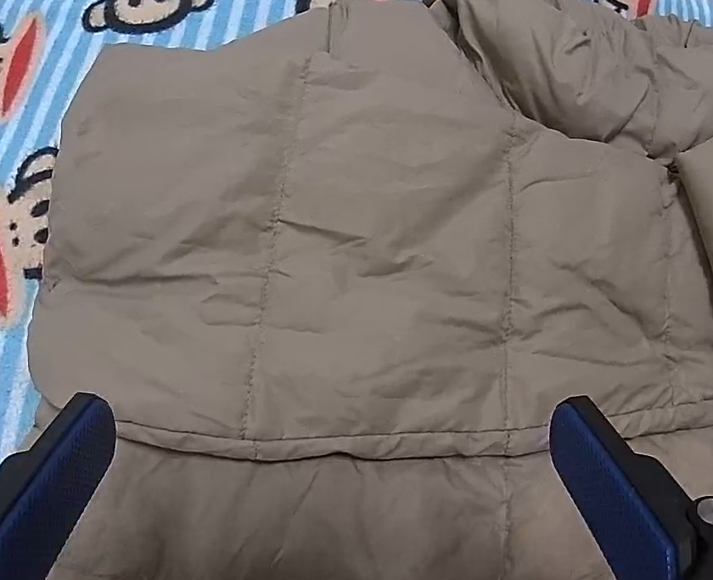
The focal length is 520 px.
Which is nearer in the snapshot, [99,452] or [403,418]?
[99,452]

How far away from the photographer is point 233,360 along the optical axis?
0.18 m

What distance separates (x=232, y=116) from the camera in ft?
0.65

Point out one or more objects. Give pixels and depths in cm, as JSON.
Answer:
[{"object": "quilted tan puffer jacket", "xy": [367, 261], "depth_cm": 19.9}]

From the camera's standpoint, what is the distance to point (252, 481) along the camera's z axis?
0.18 metres

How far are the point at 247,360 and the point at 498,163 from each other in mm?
134

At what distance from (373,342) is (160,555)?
0.365 feet

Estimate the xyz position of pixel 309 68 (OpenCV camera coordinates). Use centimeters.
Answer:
(-2.0, -9.5, 21.1)

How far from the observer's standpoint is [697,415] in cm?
22.0

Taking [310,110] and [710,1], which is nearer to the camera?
[310,110]

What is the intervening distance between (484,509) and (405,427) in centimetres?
4.8

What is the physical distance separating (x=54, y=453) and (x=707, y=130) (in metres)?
0.34

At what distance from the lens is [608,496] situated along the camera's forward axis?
0.08 meters

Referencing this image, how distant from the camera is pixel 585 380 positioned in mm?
207

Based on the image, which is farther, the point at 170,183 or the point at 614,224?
the point at 614,224

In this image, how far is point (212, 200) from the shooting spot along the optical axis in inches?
7.42

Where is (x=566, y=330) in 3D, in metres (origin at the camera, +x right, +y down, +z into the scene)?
(0.089, 0.018, 0.210)

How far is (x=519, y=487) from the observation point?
195mm
